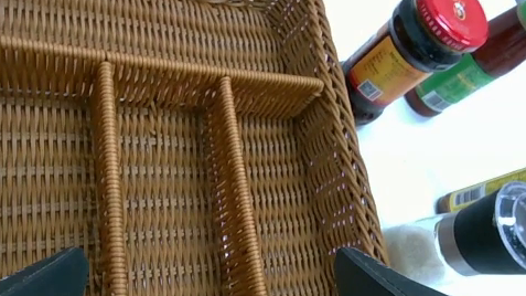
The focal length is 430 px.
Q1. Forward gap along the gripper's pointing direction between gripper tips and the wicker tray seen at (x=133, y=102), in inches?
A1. 7.2in

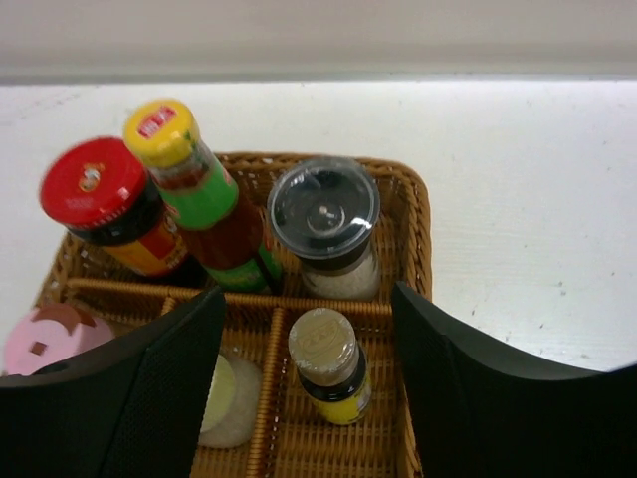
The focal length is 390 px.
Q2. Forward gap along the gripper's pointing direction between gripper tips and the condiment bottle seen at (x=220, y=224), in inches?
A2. 2.8in

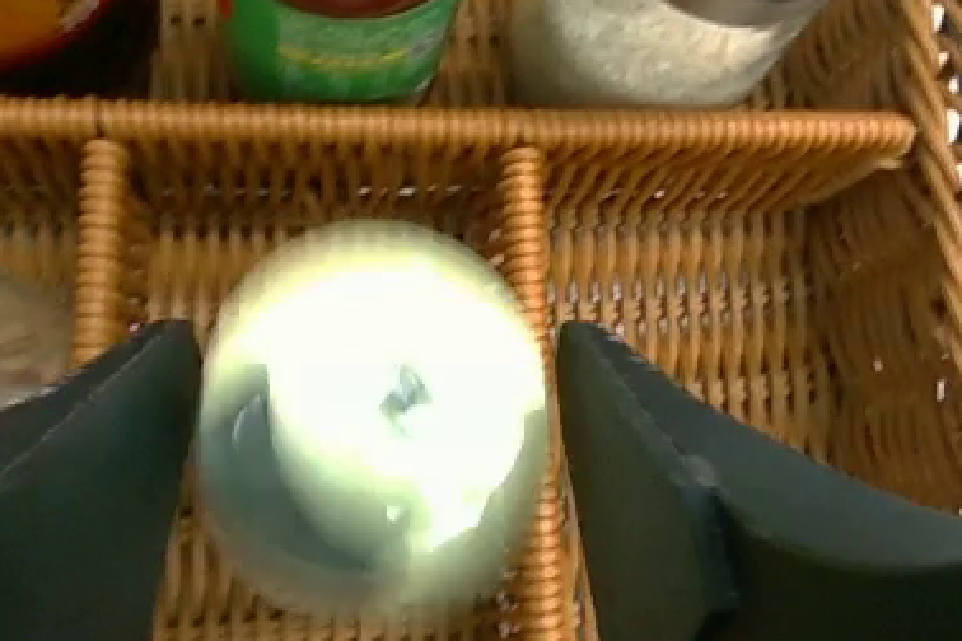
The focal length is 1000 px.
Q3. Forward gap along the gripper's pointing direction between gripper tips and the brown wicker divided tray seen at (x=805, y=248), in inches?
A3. 3.1in

